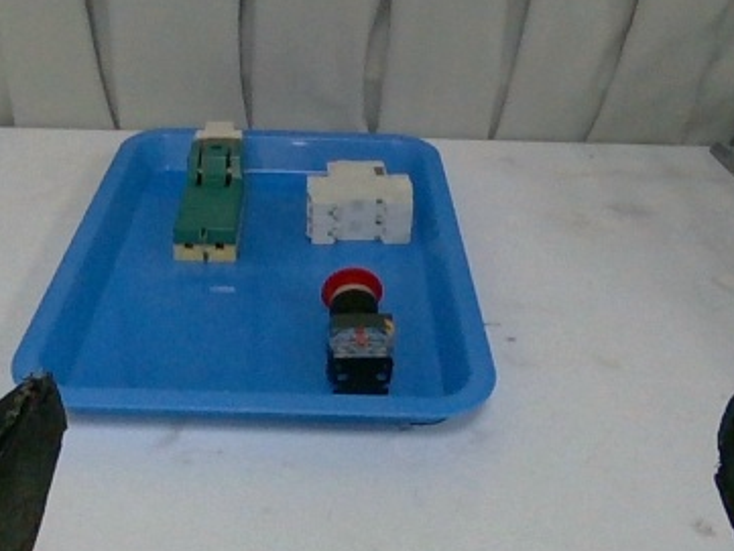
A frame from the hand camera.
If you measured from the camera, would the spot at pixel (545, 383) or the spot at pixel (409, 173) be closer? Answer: the spot at pixel (545, 383)
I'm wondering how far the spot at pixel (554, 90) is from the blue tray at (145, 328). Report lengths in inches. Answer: ~16.7 inches
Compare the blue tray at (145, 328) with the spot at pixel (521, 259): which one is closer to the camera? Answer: the blue tray at (145, 328)
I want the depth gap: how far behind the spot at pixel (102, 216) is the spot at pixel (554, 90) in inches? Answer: ~6.8 inches
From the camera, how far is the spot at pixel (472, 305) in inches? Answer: ~19.8 inches
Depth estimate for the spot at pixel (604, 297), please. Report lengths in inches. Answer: ~22.4 inches
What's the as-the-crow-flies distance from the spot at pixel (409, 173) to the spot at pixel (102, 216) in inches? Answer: ~9.8 inches
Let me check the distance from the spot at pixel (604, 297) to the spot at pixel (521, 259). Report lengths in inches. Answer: ~2.6 inches
